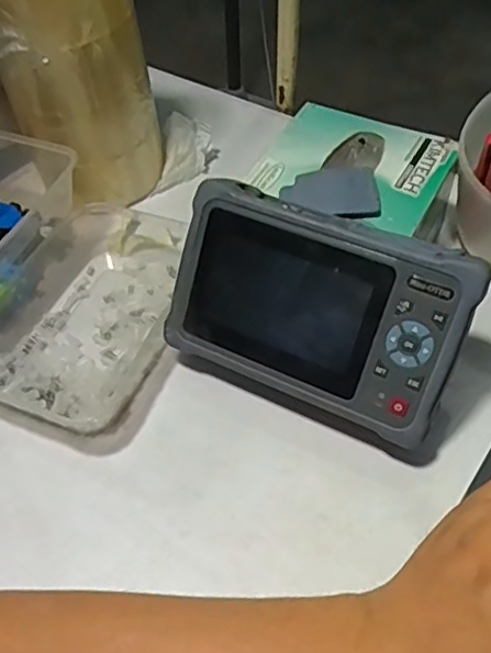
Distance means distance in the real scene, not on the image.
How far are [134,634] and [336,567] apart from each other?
0.395 ft

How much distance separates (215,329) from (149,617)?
172 millimetres

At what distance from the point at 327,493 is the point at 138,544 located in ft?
0.36

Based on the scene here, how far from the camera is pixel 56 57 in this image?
0.43m

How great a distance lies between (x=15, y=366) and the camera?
41.6 cm

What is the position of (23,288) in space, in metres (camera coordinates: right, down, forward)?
(-0.163, -0.028, 0.471)

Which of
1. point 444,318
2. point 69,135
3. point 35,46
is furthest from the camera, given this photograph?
point 69,135

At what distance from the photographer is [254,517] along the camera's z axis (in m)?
0.35

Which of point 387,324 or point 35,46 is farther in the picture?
point 35,46

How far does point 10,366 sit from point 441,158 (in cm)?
31.7

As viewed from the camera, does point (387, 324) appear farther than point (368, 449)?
No

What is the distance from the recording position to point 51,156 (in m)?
0.53

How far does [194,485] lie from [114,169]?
266mm

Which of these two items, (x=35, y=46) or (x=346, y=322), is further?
(x=35, y=46)

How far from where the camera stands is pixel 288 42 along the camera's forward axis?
576 millimetres

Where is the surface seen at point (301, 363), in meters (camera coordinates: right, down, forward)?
(0.032, 0.022, 0.374)

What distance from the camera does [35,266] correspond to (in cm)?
47.7

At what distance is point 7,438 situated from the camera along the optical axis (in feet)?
1.29

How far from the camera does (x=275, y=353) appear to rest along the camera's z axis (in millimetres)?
382

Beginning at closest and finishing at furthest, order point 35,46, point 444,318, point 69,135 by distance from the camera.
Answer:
point 444,318 → point 35,46 → point 69,135

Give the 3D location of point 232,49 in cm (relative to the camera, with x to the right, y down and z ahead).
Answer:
(-3.5, -72.5, 170.4)

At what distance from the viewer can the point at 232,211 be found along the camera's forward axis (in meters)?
0.37

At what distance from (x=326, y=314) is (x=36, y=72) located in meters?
0.26
